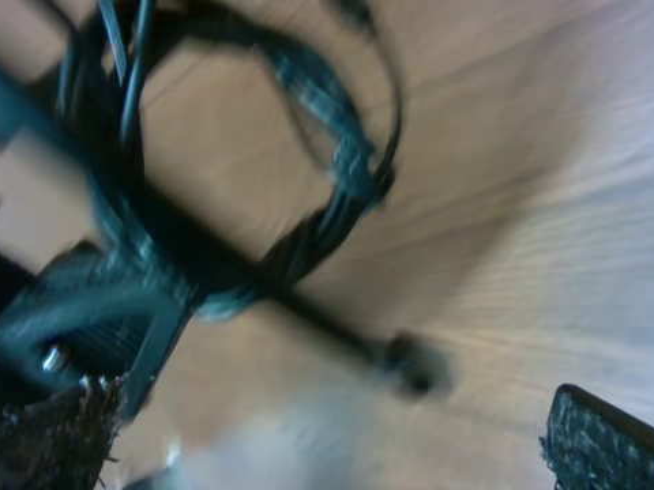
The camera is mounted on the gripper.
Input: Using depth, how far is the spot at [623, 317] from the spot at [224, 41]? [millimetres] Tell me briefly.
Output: The straight-line distance between the spot at [623, 317] and the spot at [224, 41] is 288 mm.
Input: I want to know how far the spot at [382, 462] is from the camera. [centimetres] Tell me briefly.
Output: The z-distance from the camera to the spot at [382, 462] is 47 cm.
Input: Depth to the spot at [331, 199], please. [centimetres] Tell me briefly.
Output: The spot at [331, 199] lies at roughly 17 cm from the camera.
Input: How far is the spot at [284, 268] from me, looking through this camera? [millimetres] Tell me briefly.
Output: The range from the camera to the spot at [284, 268] is 166 mm.
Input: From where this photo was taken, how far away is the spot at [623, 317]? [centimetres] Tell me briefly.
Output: In this image, the depth of the spot at [623, 317] is roughly 28 cm.
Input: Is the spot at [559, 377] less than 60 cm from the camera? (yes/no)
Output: Yes
